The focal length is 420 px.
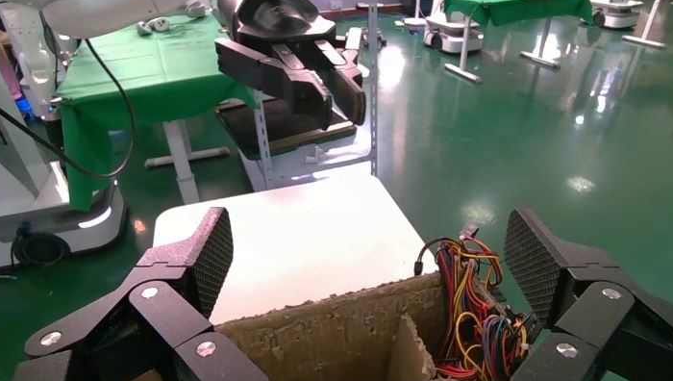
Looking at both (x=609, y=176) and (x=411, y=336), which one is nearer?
(x=411, y=336)

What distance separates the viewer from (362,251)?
0.934 m

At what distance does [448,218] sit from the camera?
78.01 inches

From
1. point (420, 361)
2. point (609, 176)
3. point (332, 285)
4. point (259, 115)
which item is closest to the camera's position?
point (420, 361)

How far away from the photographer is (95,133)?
1394 millimetres

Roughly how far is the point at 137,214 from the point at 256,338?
77.76 inches

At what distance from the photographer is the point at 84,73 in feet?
4.618

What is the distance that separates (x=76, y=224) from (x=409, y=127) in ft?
6.545

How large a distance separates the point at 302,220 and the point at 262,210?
114 mm

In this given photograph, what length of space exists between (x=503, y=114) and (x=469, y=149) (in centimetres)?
59.3

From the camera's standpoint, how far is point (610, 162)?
233.7cm

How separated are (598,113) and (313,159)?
223.1cm

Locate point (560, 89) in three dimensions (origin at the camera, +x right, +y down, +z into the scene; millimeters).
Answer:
(1748, -786, 3254)

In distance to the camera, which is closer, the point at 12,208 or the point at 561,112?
the point at 12,208

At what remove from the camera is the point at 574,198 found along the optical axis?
206.2 centimetres

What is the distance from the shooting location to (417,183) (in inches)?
88.70

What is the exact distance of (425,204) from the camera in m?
2.091

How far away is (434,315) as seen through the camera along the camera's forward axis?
47.9cm

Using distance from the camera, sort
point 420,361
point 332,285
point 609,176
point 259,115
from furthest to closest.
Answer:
point 609,176
point 259,115
point 332,285
point 420,361

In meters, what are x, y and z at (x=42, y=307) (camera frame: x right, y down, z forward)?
(-1.162, 0.462, 1.648)

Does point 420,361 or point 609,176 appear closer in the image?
point 420,361

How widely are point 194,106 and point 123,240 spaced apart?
97.5 centimetres

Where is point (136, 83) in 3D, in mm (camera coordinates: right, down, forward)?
(-618, -330, 1293)
